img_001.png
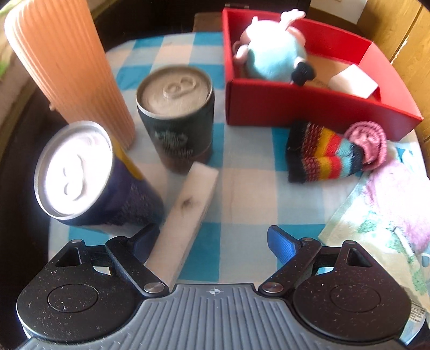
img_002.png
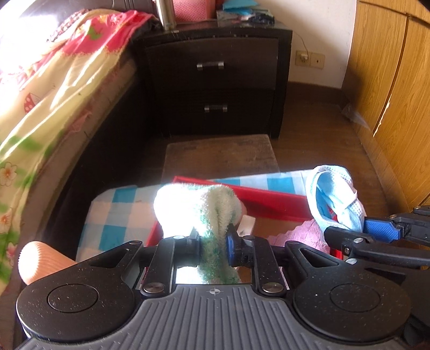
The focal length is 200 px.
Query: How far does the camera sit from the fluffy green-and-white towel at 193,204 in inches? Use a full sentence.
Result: Looking through the camera, the fluffy green-and-white towel at 193,204 is about 4.6 in away.
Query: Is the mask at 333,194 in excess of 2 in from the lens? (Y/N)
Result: Y
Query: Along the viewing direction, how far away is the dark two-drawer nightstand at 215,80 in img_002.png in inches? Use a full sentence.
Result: The scene depth at the dark two-drawer nightstand at 215,80 in img_002.png is 25.1 in.
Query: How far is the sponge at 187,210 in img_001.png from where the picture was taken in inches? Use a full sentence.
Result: From the lens, the sponge at 187,210 in img_001.png is about 5.1 in away.
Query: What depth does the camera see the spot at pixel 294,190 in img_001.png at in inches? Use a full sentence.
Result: From where the picture was taken, the spot at pixel 294,190 in img_001.png is about 7.6 in away.
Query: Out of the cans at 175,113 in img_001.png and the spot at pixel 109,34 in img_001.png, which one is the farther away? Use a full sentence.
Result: Ranking the cans at 175,113 in img_001.png and the spot at pixel 109,34 in img_001.png by depth, the farther comes out as the spot at pixel 109,34 in img_001.png.
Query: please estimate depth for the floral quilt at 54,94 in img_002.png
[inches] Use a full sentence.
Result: Along the camera's viewing axis, the floral quilt at 54,94 in img_002.png is 15.1 in out.
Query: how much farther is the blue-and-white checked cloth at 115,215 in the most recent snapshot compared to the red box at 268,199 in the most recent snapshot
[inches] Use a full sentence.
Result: The distance from the camera to the blue-and-white checked cloth at 115,215 in the most recent snapshot minus the distance to the red box at 268,199 in the most recent snapshot comes out to 2.5 in.
